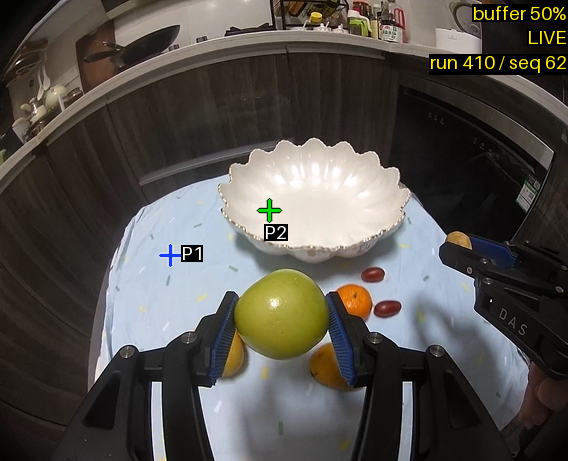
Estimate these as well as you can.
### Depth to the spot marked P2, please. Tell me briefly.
14 in.

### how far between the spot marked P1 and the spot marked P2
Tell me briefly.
7 in or so.

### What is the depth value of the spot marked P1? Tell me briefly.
It's about 12 in away.

